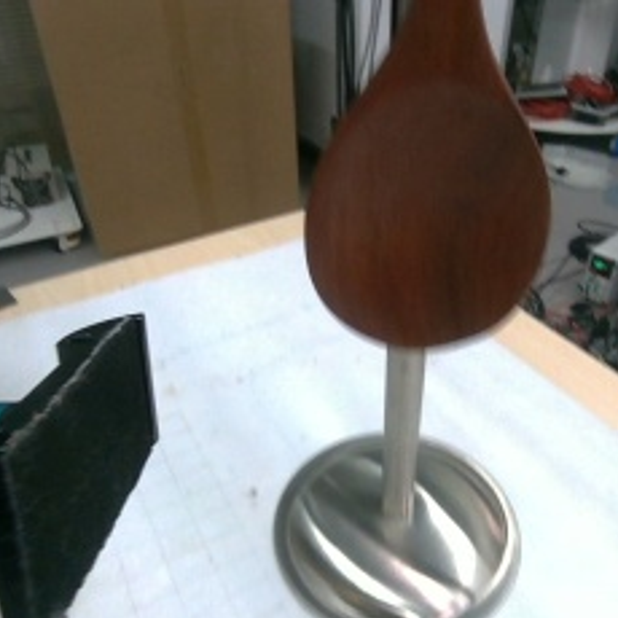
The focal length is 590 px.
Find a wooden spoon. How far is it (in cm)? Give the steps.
Location: (428, 200)
Endpoints: (318, 173), (544, 173)
Span in the image = 544 − 318 = 226 px
True span ≈ 6.2 cm
Distance = focal length × true span / span in the image = 590 × 6.2 / 226 = 16.2 cm
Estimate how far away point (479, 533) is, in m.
0.345
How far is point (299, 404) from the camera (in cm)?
45.1
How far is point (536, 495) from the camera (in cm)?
37.4
